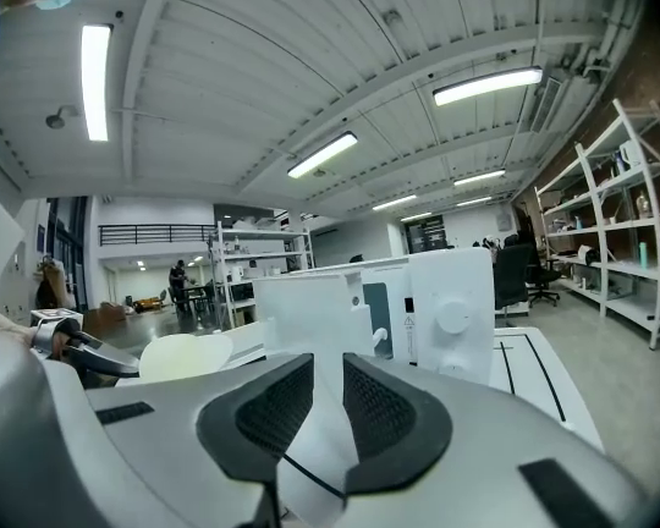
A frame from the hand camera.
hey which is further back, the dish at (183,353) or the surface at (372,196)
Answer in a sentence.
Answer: Between the dish at (183,353) and the surface at (372,196), the one lying at greater depth is the surface at (372,196).
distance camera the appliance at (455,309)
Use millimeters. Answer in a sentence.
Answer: From where the picture was taken, the appliance at (455,309) is about 175 millimeters away.
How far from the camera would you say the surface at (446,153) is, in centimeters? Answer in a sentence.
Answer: The range from the camera to the surface at (446,153) is 271.0 centimeters.
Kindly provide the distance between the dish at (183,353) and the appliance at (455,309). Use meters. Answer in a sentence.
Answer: The real-world distance between the dish at (183,353) and the appliance at (455,309) is approximately 0.293 meters.
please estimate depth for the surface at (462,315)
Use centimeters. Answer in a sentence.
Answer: The z-distance from the camera to the surface at (462,315) is 17.1 centimeters.
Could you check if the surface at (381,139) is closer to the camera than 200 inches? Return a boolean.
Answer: true
